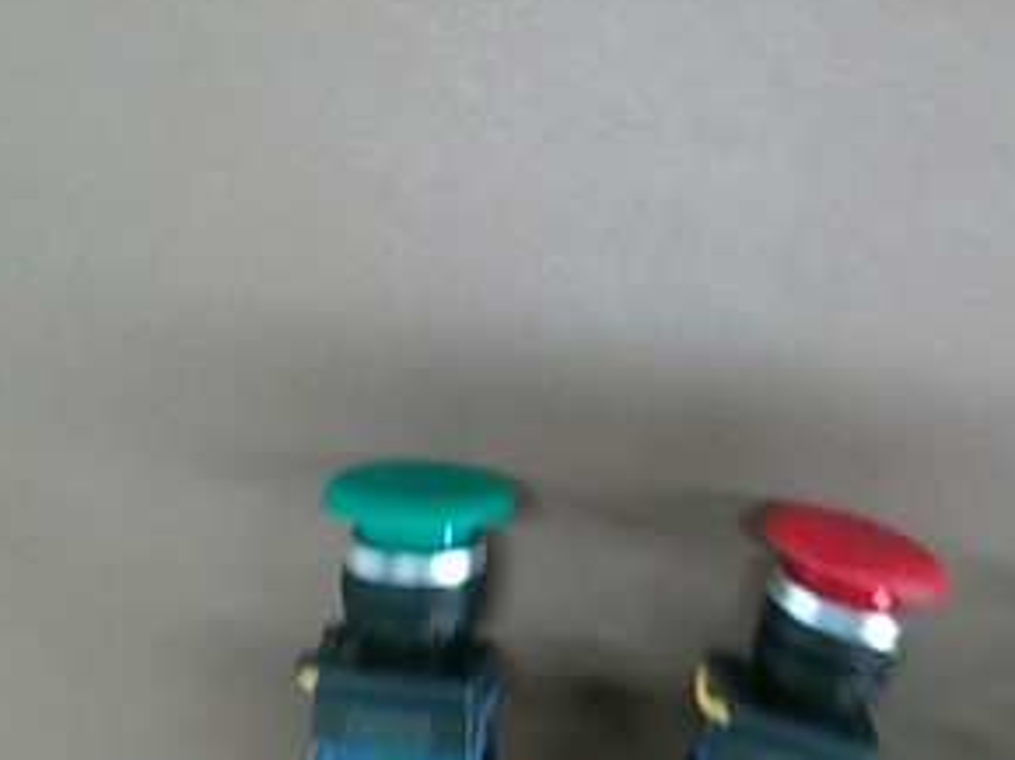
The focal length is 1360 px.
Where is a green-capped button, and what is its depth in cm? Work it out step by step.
Position in the image: (411, 506)
Edges: (327, 506), (512, 506)
Size in the image = 512 - 327 = 185 px
True size ~ 3.7 cm
Depth = focal length * true size / size in the image = 1360 * 3.7 / 185 = 27.2 cm
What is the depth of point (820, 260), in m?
0.290
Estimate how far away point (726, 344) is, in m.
0.292
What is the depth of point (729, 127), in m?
0.289
